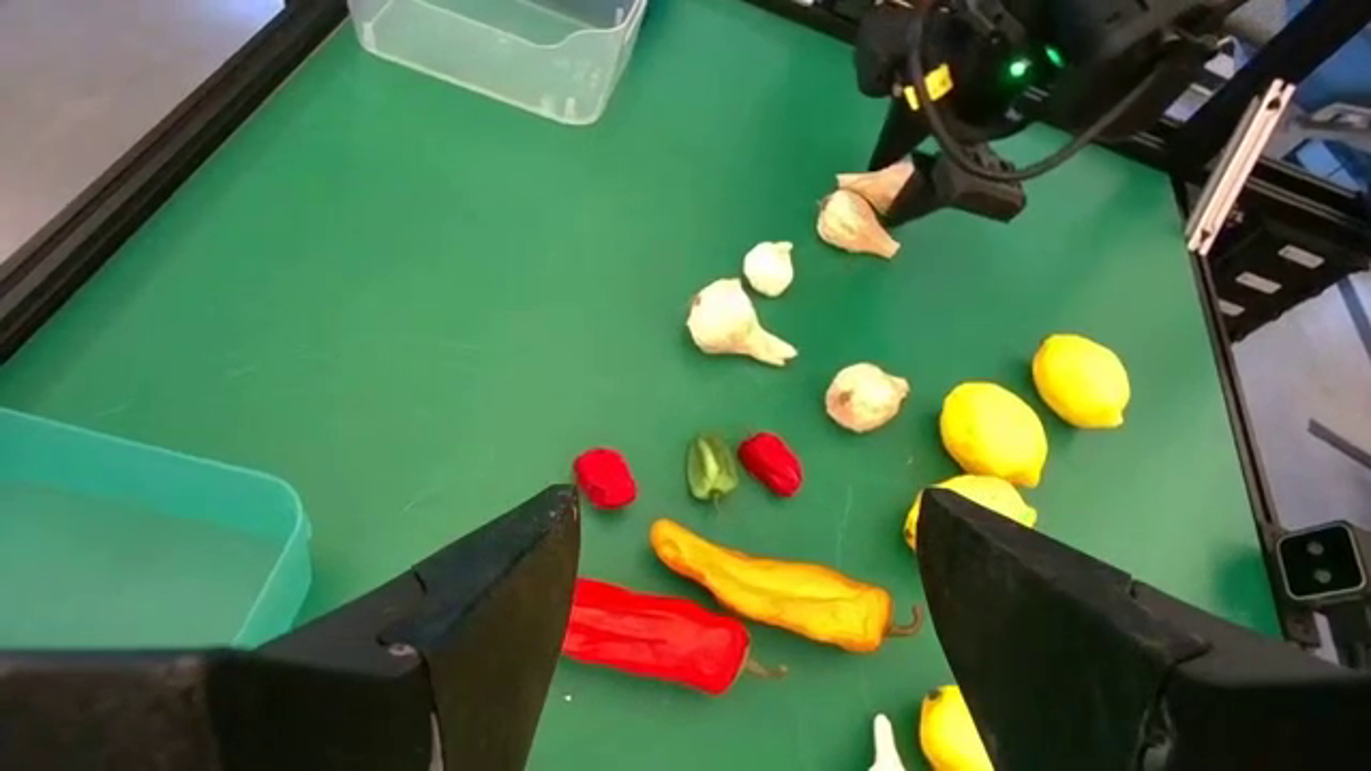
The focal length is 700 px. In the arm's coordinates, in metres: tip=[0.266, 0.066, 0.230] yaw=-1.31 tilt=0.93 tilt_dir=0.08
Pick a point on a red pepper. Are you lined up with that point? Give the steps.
Red pepper: pixel (650, 635)
Going straight down, the gripper lands at: (591, 713)
Gap right in the image ≈ 0.020 m
Gap up in the image ≈ 0.029 m
Image right, in the arm's axes = (cos(yaw), sin(yaw)) = (cos(-1.31), sin(-1.31)) = (0.258, -0.966)
Image up, in the arm's axes = (-sin(yaw), cos(yaw)) = (0.966, 0.258)
Move = gap right × image right + gap up × image up = 0.020 × (0.258, -0.966) + 0.029 × (0.966, 0.258) = (0.033, -0.012) m
New position = tip + move = (0.266, 0.066) + (0.033, -0.012) = (0.299, 0.054) m
Distance to move = √(0.033² + (-0.012)²) = 0.035 m
Lined up (within 0.02 m)? 0.035 ≥ 0.02, so no
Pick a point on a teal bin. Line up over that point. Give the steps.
Teal bin: pixel (155, 536)
Going straight down, the gripper lands at: (591, 713)
Gap right in the image ≈ -0.194 m
Gap up in the image ≈ 0.061 m
Image right, in the arm's axes = (cos(yaw), sin(yaw)) = (cos(-1.31), sin(-1.31)) = (0.258, -0.966)
Image up, in the arm's axes = (-sin(yaw), cos(yaw)) = (0.966, 0.258)
Move = gap right × image right + gap up × image up = -0.194 × (0.258, -0.966) + 0.061 × (0.966, 0.258) = (0.009, 0.203) m
New position = tip + move = (0.266, 0.066) + (0.009, 0.203) = (0.275, 0.269) m
Distance to move = √(0.009² + 0.203²) = 0.203 m
Lined up to begin with (within 0.02 m)? 0.203 ≥ 0.02, so no
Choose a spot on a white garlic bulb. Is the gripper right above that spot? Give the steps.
White garlic bulb: pixel (767, 268)
Going straight down, the gripper lands at: (591, 713)
Gap right in the image ≈ 0.092 m
Gap up in the image ≈ 0.265 m
Image right, in the arm's axes = (cos(yaw), sin(yaw)) = (cos(-1.31), sin(-1.31)) = (0.258, -0.966)
Image up, in the arm's axes = (-sin(yaw), cos(yaw)) = (0.966, 0.258)
Move = gap right × image right + gap up × image up = 0.092 × (0.258, -0.966) + 0.265 × (0.966, 0.258) = (0.280, -0.021) m
New position = tip + move = (0.266, 0.066) + (0.280, -0.021) = (0.546, 0.045) m
Distance to move = √(0.280² + (-0.021)²) = 0.281 m
Lined up (within 0.02 m)? 0.281 ≥ 0.02, so no
